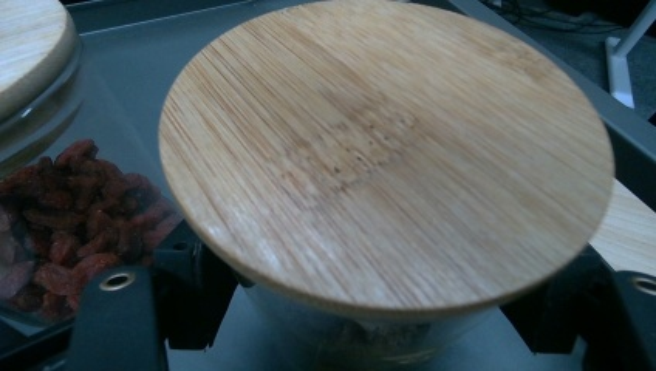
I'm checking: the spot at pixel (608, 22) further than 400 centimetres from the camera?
no

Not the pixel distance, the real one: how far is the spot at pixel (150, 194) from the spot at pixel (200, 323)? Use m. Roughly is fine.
0.05 metres

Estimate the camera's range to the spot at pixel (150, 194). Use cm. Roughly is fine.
11 centimetres

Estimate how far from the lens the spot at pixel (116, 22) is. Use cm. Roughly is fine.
24 centimetres

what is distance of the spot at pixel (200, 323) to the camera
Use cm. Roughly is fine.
7 centimetres

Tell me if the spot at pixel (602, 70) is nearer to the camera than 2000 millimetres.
yes

